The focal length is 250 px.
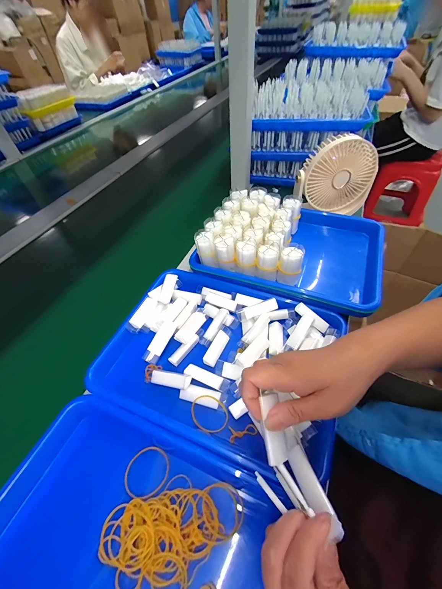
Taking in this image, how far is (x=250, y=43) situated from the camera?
17.73 inches

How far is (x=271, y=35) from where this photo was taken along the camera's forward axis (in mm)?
1674

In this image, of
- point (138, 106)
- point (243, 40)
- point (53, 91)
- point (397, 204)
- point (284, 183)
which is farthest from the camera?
point (397, 204)

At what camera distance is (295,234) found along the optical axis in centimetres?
54.3

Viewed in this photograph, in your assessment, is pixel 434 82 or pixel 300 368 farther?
pixel 434 82

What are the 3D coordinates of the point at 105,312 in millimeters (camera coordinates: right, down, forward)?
(-337, 53, 732)

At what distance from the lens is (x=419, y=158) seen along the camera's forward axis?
1.324 m

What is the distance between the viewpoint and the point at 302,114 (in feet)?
1.924

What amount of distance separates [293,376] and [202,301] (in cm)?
26.0

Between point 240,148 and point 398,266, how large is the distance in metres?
0.561

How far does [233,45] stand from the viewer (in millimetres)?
455

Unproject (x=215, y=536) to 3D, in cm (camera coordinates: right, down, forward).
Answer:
(-0.6, 24.5, 25.4)

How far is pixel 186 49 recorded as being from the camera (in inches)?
66.62

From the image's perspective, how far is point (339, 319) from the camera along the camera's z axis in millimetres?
388

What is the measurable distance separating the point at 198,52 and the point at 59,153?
137.1 centimetres

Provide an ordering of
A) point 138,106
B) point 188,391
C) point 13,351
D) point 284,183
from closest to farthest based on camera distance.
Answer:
1. point 188,391
2. point 13,351
3. point 284,183
4. point 138,106

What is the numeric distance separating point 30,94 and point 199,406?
1322mm

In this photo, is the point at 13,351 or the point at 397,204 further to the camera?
the point at 397,204

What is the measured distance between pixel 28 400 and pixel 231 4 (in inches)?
34.14

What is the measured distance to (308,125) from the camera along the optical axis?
0.568 metres

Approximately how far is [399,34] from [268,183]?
598 millimetres

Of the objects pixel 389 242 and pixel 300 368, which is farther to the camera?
pixel 389 242

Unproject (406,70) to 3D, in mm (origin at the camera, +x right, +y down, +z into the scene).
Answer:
(800, -966, 1083)
